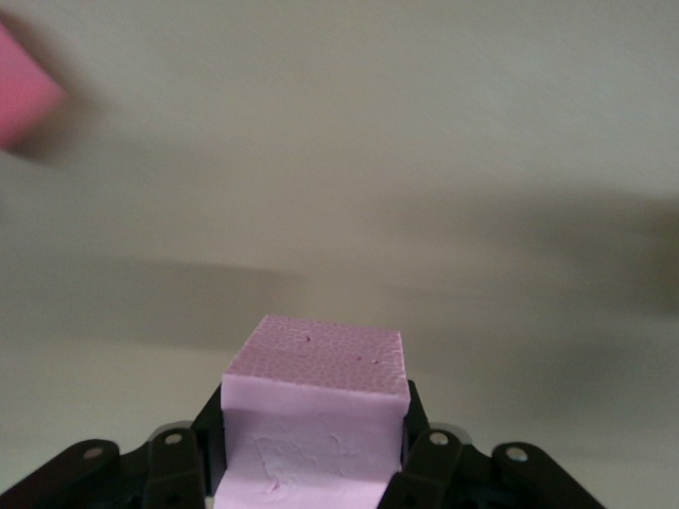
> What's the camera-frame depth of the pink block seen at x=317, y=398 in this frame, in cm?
13.0 cm
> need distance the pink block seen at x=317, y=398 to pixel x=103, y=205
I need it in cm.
22.5 cm
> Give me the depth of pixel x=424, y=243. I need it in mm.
295 mm
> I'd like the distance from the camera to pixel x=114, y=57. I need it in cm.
24.7 cm
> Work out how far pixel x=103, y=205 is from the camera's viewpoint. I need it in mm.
274 mm
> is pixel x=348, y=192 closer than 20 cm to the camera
No
